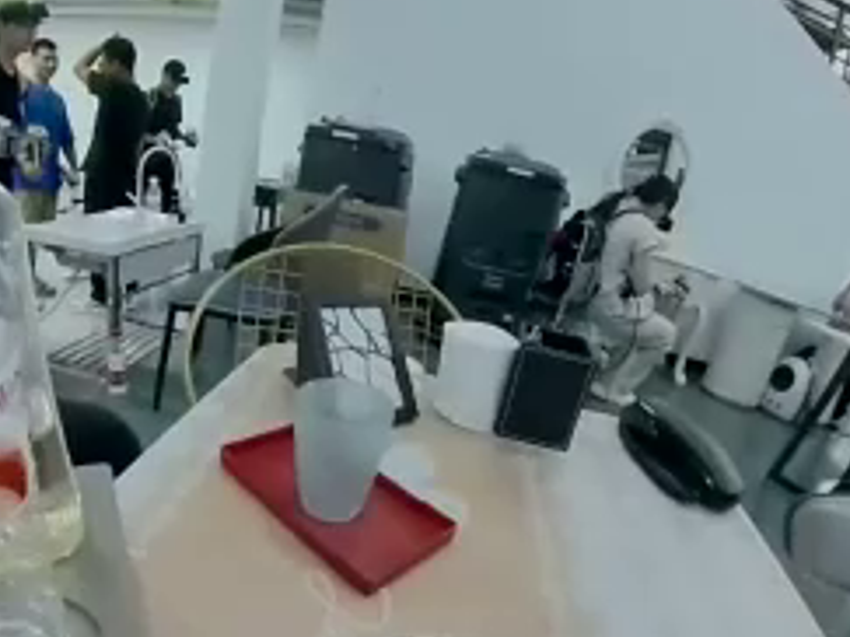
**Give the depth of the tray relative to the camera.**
Approx. 0.393 m

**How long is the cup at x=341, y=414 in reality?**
Approx. 0.112 m

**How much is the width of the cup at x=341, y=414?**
Approx. 0.069 m

